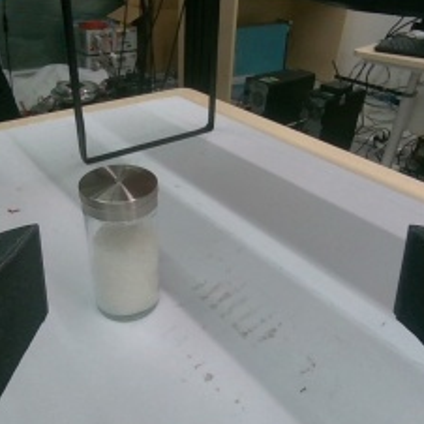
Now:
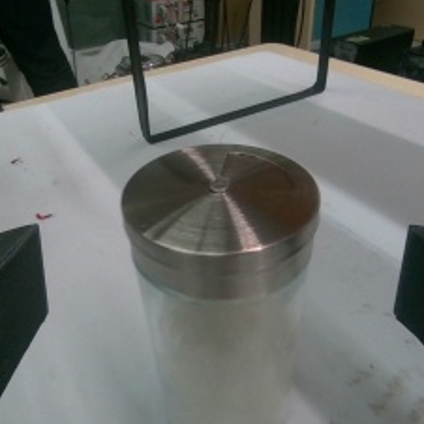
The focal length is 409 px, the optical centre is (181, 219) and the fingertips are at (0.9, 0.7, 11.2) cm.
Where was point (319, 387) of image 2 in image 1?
[177, 290]
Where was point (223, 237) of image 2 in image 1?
[120, 197]
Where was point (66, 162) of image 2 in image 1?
[25, 175]
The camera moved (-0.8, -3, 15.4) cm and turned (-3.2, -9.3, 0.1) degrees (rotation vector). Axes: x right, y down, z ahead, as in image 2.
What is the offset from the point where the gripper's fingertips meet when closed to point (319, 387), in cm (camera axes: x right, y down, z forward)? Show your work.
In image 1: (177, 290)
Lens distortion: small
With the camera's turn undone = (177, 290) rotated by (3.2, 9.3, -0.1) degrees = (244, 267)
Parallax in y = 267 - 387 = -120 px
Pixels from centre = 267 - 219 = 48 px
Depth = (focal length * move down - pixels from centre * move ahead) / parallax = (409 * (-3) - 48 * 15.4) / (-120) = (-1227 - 739.2) / (-120) = -1966.2 / (-120) = 16.4 cm
Right of the camera = (x - centre x) * depth / focal length = (319 - 181) * 16.4 / 409 = 5.5 cm
Down from the camera = (y - centre y) * depth / focal length = (387 - 219) * 16.4 / 409 = 6.7 cm
Offset = (right, down, depth) - fingertips = (5.5, 6.7, 16.4) - (0.9, 0.7, 11.2) = (4.6, 6.0, 5.2) cm
If I closed now, would that point be between the fingertips? no
